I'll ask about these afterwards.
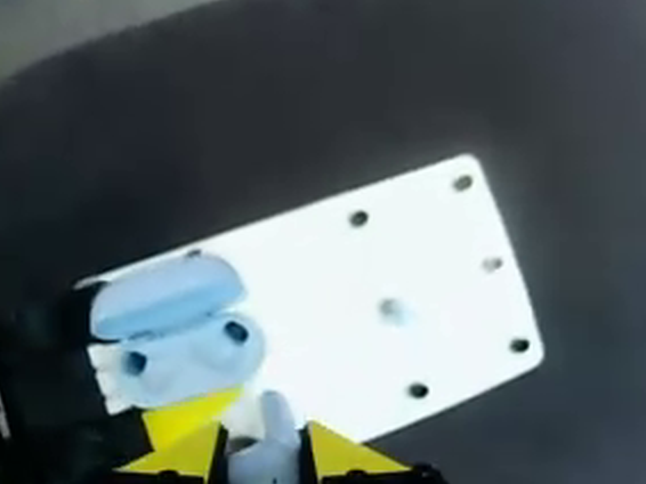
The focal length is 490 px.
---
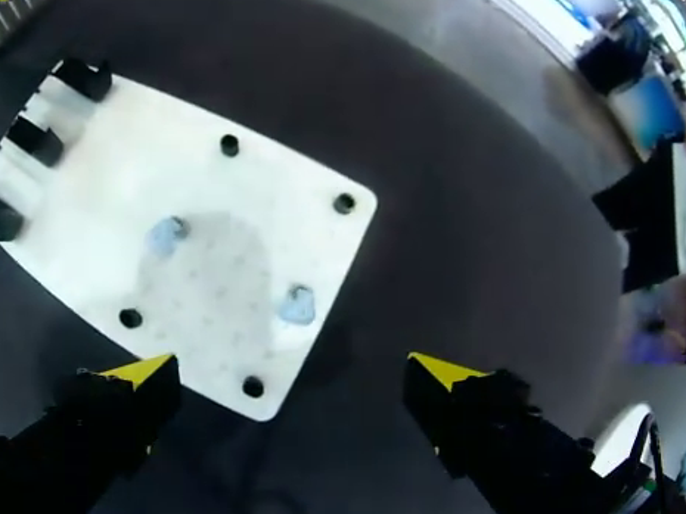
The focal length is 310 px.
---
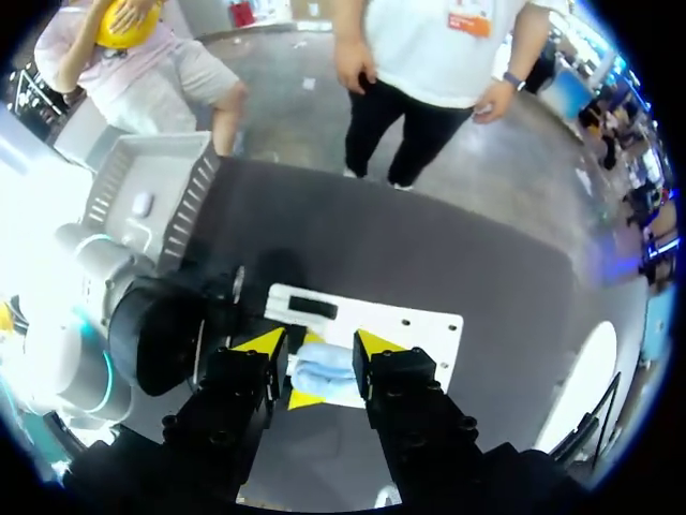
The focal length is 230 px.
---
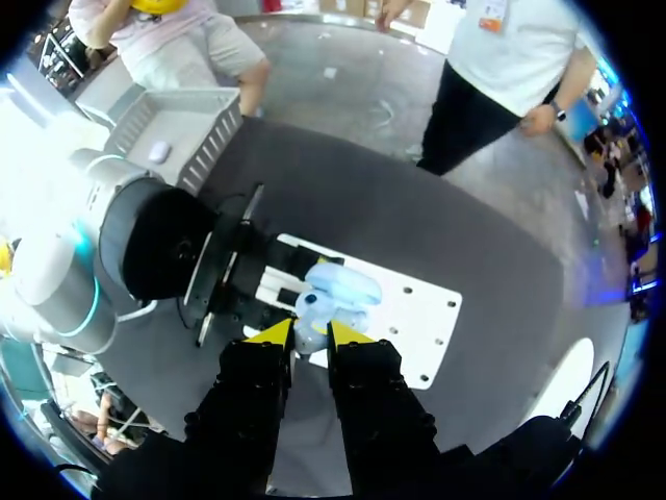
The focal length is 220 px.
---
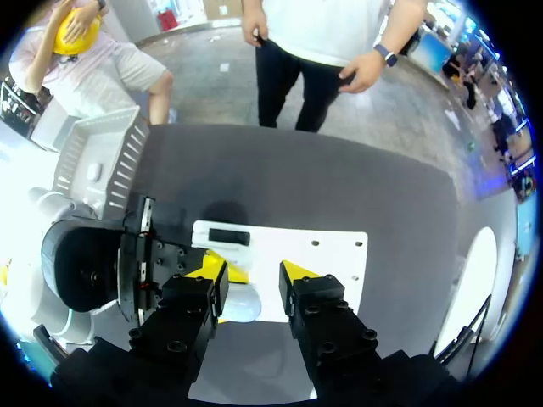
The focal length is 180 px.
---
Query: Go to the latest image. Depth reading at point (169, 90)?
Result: The distance from the camera to point (169, 90) comes out to 72.0 centimeters.
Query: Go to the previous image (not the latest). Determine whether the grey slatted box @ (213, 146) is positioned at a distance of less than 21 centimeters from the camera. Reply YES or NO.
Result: NO
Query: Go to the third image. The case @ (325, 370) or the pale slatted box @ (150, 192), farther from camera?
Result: Between the case @ (325, 370) and the pale slatted box @ (150, 192), the more distant from the lens is the pale slatted box.
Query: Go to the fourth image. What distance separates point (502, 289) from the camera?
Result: Measured from the camera, point (502, 289) is 28.2 centimeters away.
